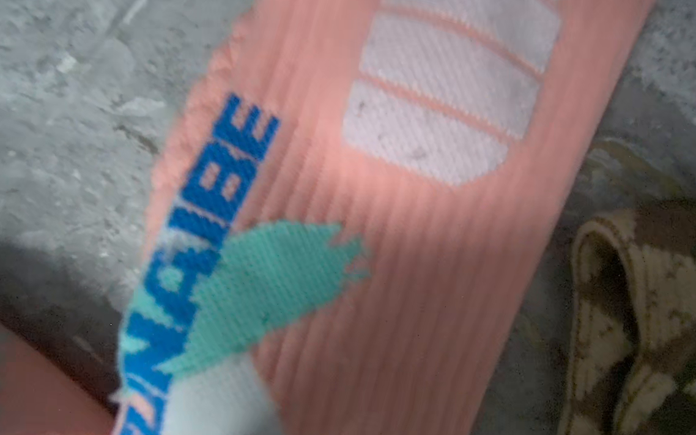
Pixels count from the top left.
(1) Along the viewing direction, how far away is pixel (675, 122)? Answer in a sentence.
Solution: In this image, the depth of pixel (675, 122) is roughly 0.101 metres.
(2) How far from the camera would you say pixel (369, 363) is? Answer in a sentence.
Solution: Pixel (369, 363) sits 0.095 metres from the camera.
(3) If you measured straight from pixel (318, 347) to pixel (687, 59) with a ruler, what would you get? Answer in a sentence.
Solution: The direct distance between pixel (318, 347) and pixel (687, 59) works out to 0.121 metres.
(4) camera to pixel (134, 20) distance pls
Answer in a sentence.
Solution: The camera's distance to pixel (134, 20) comes out to 0.140 metres.
